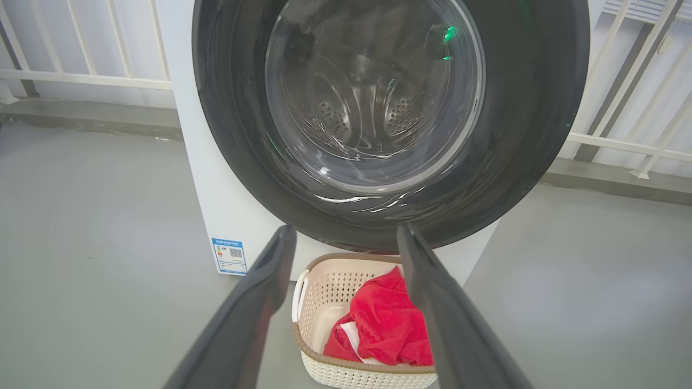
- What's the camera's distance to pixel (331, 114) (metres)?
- Roughly 0.482 m
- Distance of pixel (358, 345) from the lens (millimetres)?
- Roughly 483 mm
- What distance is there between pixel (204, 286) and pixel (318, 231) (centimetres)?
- Roughly 31.7 cm
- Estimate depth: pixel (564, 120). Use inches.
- Roughly 14.1 in
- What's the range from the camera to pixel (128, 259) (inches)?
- Roughly 23.5 in
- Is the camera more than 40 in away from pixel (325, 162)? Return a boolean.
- False
